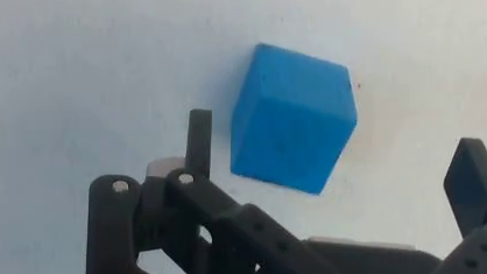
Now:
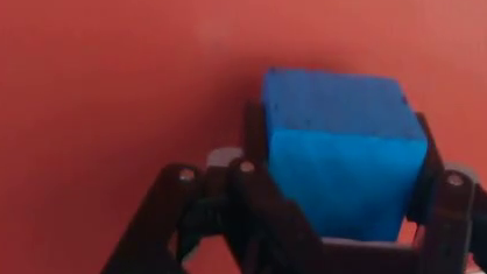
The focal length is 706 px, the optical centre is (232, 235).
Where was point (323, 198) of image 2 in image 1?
out of view
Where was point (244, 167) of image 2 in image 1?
moved
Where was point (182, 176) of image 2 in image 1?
moved
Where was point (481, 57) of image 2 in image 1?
out of view
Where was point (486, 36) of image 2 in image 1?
out of view
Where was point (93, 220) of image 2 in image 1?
out of view
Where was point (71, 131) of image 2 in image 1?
out of view
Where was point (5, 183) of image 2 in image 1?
out of view
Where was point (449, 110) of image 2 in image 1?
out of view
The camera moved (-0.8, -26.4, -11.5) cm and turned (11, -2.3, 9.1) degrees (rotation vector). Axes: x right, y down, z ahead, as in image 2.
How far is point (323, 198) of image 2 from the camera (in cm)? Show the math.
Match in image 1: out of view, so can't triangulate
Estimated depth ≈ 20.5 cm
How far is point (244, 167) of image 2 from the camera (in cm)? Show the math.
Match in image 1: it moved, so can't triangulate
Estimated depth ≈ 18.0 cm
